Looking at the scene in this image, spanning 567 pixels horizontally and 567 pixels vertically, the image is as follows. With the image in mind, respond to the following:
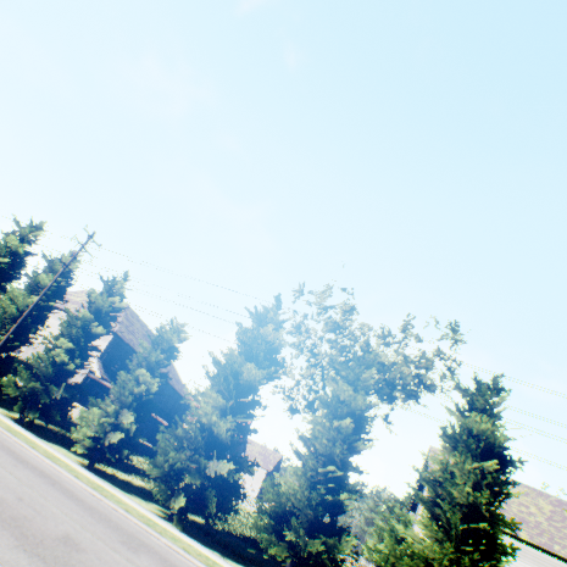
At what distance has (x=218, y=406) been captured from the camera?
19.3m

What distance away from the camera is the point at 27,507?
27.7 feet

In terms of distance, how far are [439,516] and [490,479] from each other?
2.44m

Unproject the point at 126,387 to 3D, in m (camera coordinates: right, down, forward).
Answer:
(-8.59, 5.68, 20.43)

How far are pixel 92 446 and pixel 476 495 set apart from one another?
684 inches

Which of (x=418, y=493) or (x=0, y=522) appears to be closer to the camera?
(x=0, y=522)

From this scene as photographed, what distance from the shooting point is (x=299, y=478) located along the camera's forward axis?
1730 cm

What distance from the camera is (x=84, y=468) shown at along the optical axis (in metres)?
17.6

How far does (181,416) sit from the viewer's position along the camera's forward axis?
150 feet

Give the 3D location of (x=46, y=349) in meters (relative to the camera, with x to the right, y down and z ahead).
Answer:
(-13.95, 3.93, 21.69)

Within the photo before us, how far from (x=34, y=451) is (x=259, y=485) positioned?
68510 mm

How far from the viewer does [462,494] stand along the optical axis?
15.7 m

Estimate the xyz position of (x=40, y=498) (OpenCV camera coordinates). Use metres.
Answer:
(-6.42, 5.69, 9.71)

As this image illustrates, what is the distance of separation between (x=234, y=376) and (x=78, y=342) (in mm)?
10648

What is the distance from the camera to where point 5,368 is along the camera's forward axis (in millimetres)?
23691

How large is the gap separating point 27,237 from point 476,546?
33463mm

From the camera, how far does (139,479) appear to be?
22571 mm

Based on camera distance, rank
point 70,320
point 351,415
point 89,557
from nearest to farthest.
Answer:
1. point 89,557
2. point 351,415
3. point 70,320

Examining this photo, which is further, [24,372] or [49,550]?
[24,372]

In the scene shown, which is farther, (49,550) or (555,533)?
(555,533)

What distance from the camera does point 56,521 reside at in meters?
8.68

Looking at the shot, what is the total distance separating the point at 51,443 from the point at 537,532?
28.3 metres

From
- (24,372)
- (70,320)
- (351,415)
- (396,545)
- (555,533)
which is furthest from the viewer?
(555,533)
